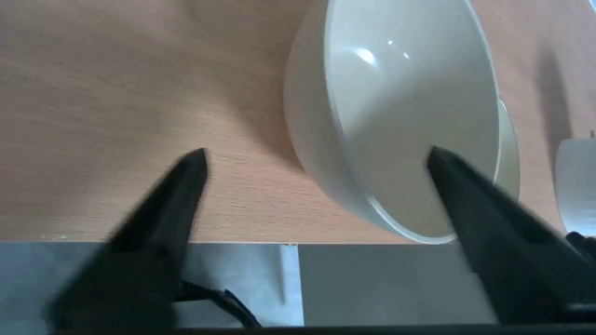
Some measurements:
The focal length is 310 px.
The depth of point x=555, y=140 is 51.2 centimeters.
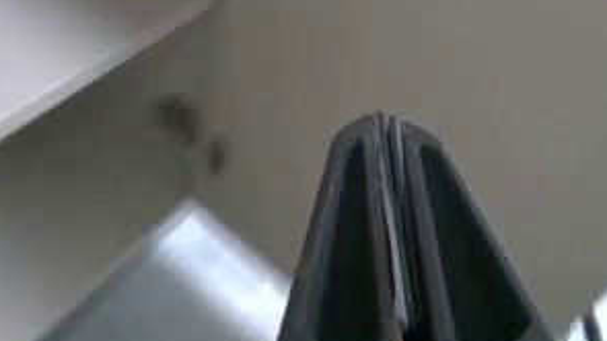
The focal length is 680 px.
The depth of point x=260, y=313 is 84.8 centimeters.
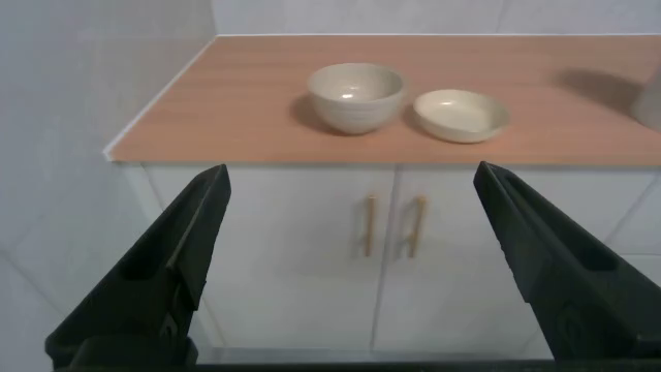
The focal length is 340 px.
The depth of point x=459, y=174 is 50.1 centimeters.
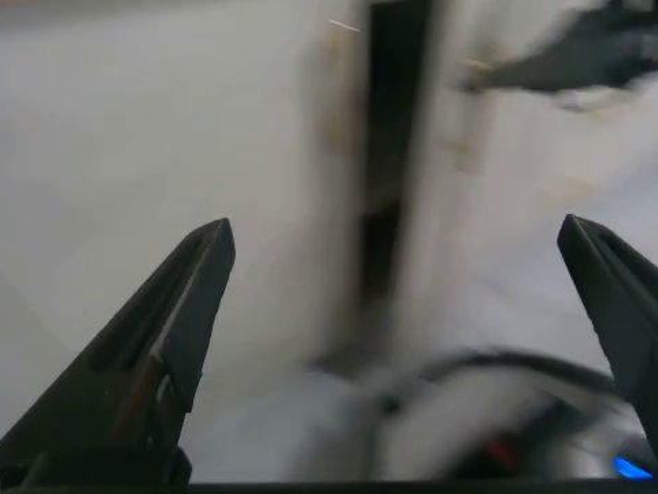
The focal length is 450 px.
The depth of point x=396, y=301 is 90.1 centimeters.
